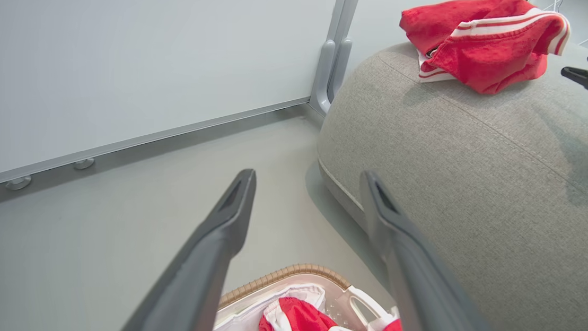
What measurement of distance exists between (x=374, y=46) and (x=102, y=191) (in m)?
0.81

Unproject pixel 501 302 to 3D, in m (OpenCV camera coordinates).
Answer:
(0.257, 0.169, 0.288)

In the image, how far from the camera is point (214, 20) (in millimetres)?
494

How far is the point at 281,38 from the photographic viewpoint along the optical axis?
1.969 feet

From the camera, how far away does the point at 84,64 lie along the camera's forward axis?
1.373 feet

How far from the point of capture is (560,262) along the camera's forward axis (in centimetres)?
24.2

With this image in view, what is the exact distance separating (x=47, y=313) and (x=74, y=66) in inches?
15.07

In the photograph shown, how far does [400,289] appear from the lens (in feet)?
0.24

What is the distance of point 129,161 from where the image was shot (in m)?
0.59

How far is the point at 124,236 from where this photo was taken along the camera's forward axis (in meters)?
0.46

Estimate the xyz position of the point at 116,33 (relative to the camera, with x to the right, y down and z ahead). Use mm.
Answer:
(-282, -211, 419)

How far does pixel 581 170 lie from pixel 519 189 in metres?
0.06

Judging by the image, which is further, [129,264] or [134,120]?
[134,120]

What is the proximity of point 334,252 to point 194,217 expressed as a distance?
29.6 cm

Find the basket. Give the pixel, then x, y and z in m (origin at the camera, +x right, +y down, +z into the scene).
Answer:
(339, 306), at (0.061, 0.187, 0.323)

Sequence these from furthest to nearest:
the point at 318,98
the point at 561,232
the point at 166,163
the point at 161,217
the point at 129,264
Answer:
the point at 318,98 → the point at 166,163 → the point at 161,217 → the point at 129,264 → the point at 561,232

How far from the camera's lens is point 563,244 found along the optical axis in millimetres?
241
